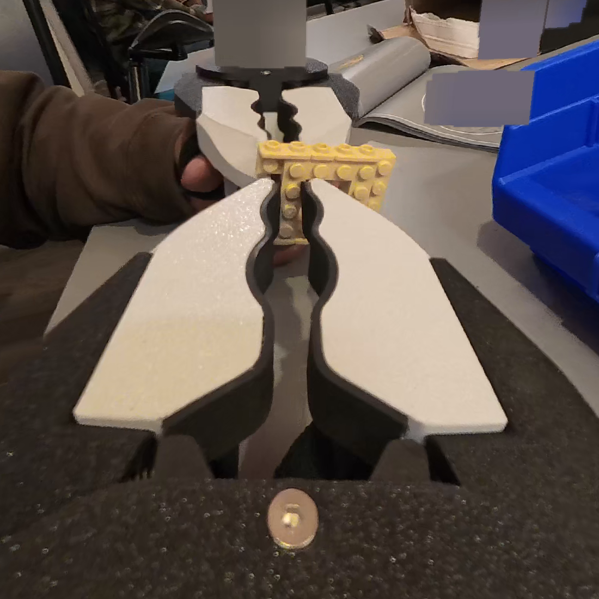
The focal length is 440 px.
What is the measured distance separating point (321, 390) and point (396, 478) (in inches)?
0.75

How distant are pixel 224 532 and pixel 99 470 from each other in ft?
0.065

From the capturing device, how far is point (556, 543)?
5.5cm

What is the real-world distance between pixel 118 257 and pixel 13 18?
2.253ft

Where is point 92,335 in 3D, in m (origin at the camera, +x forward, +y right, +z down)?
(0.078, -0.036, 0.005)

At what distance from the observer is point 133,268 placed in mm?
91

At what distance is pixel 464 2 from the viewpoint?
19.21 inches

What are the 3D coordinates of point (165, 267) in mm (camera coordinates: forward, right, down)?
(91, -28, -8)

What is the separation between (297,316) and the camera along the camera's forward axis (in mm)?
254

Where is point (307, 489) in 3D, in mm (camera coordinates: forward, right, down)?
(58, 1, 22)

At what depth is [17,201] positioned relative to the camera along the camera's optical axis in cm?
37.2

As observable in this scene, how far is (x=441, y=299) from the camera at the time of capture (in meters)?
0.088

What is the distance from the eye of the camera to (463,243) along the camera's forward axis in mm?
264

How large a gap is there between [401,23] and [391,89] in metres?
0.307

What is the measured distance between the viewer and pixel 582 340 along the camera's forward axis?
20.6cm

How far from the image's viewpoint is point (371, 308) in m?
0.085
